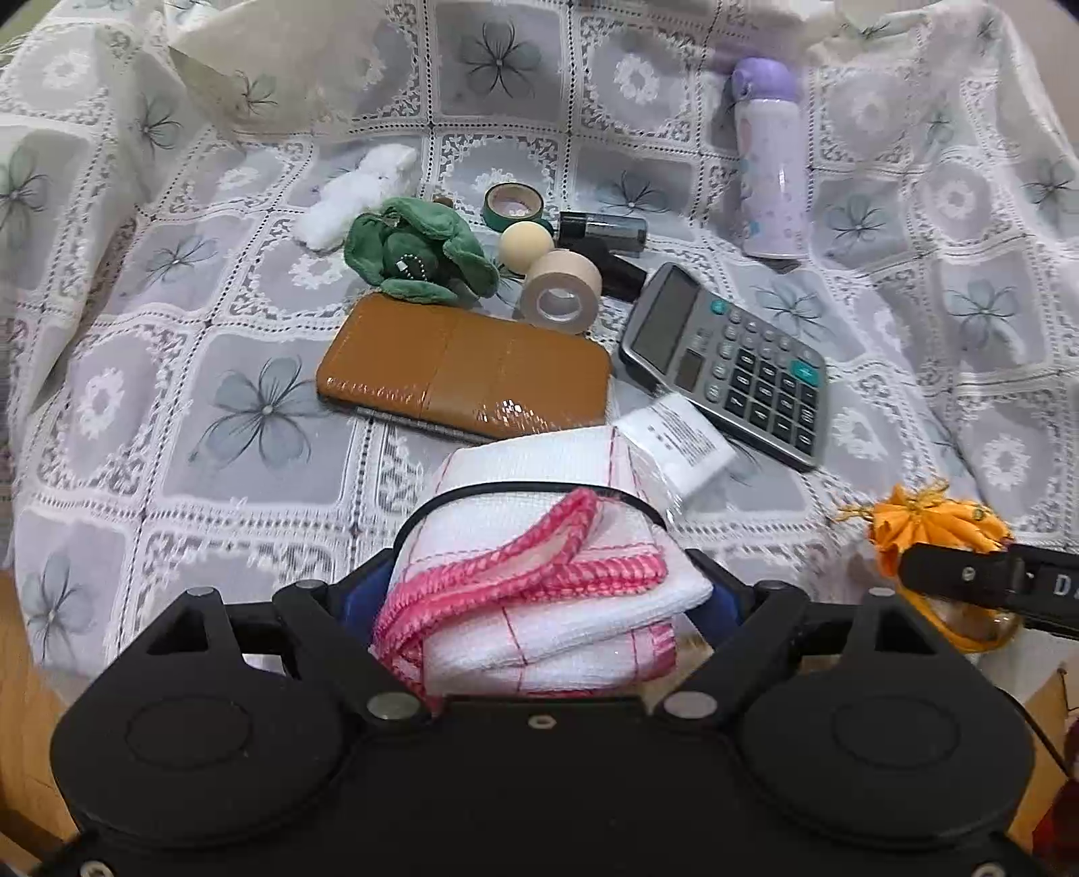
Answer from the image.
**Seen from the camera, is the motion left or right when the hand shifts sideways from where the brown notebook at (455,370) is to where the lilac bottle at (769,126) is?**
Right.

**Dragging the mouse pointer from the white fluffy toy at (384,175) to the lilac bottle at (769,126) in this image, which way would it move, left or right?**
Right.

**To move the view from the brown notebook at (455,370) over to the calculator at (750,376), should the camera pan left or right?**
Right.

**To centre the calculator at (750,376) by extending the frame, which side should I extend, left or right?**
Right.

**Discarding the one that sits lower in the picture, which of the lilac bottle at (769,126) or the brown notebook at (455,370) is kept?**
The lilac bottle.

